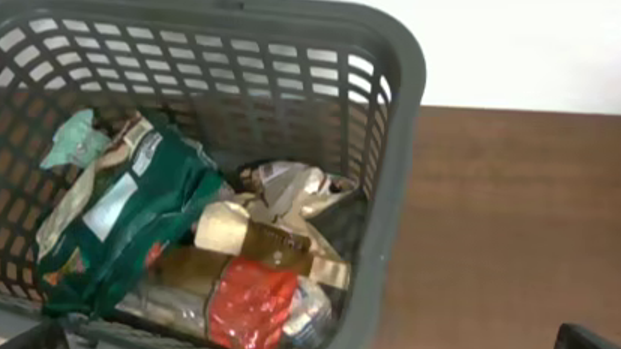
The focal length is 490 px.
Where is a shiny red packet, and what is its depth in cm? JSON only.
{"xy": [251, 300], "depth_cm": 45.1}
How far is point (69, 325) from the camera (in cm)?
31.3
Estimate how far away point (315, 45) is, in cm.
41.7
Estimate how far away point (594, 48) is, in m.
0.539
